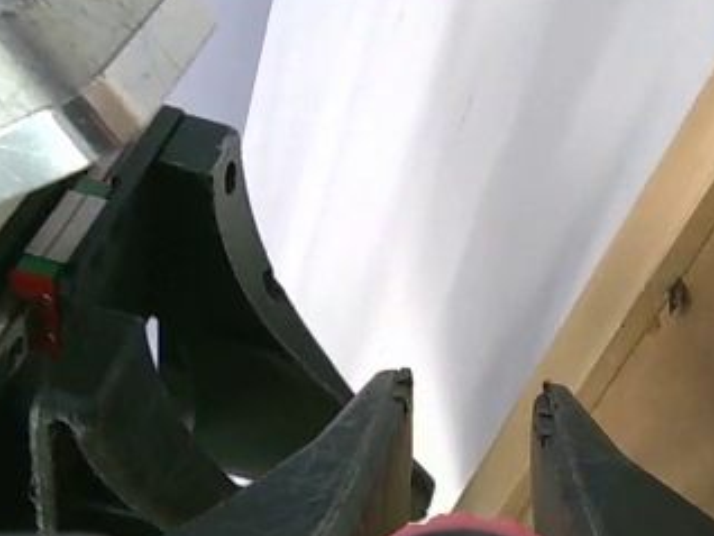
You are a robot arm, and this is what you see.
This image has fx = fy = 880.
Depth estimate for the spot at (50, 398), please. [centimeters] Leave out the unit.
14.6
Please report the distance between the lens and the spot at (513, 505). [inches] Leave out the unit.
7.9
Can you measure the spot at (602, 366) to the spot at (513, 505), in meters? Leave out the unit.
0.044
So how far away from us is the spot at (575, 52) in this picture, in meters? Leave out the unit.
0.218
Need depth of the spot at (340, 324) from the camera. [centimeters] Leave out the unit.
38.8
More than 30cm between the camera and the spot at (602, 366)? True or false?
false
